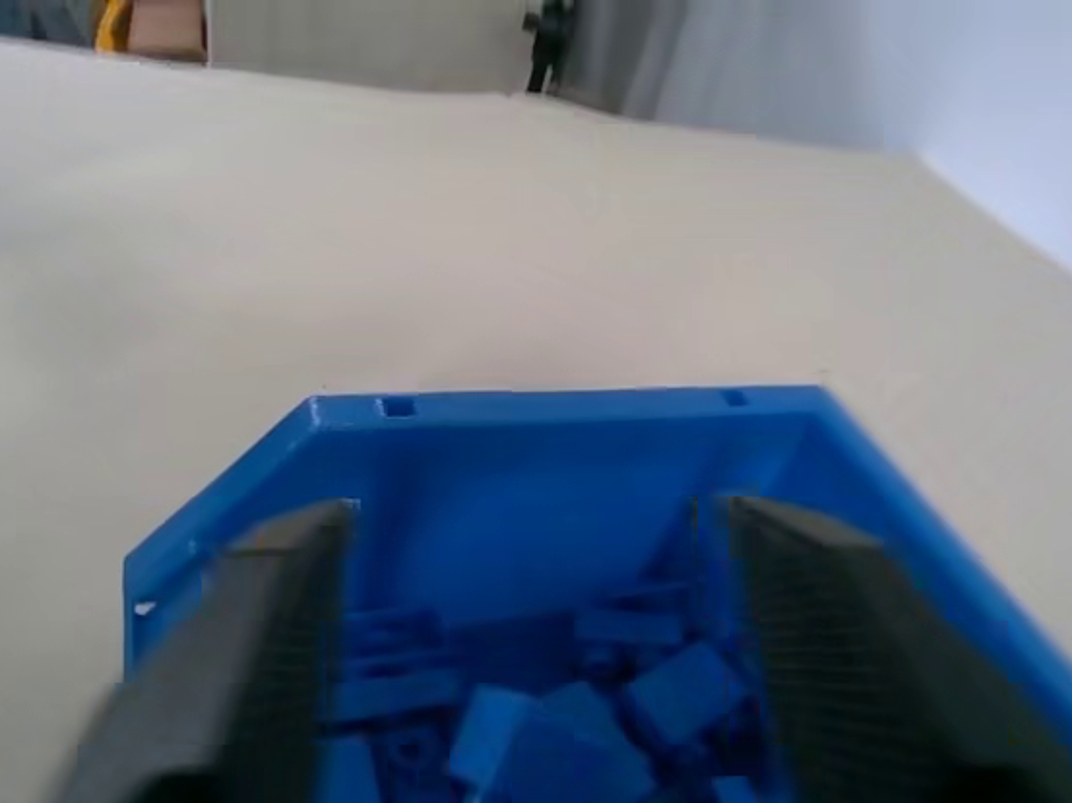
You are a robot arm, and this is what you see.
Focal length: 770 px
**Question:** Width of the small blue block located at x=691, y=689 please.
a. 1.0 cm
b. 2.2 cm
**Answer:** b

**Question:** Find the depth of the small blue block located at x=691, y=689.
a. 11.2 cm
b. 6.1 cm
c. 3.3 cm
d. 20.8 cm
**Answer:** d

